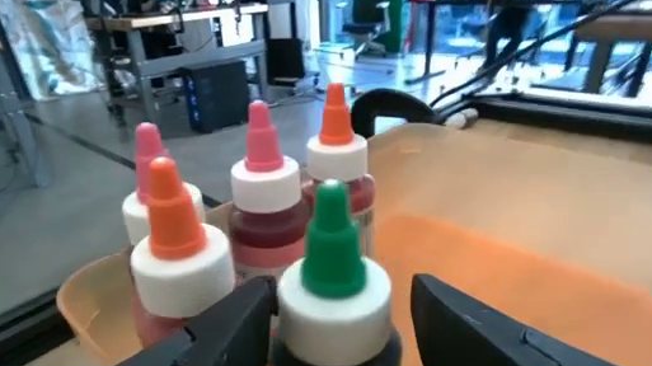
Q: Sweeping your gaze up the frame from its lower edge, which would you notice first, the white cap at (333, 329) or the red bottle at (271, 209)?
A: The white cap.
Q: Sweeping your gaze down the frame from its upper edge, which would you notice first, the white cap at (333, 329) or the red bottle at (271, 209)?
A: The red bottle.
Q: Dragging both straight at the camera, does the red bottle at (271, 209) reach it after the white cap at (333, 329)?
A: Yes.
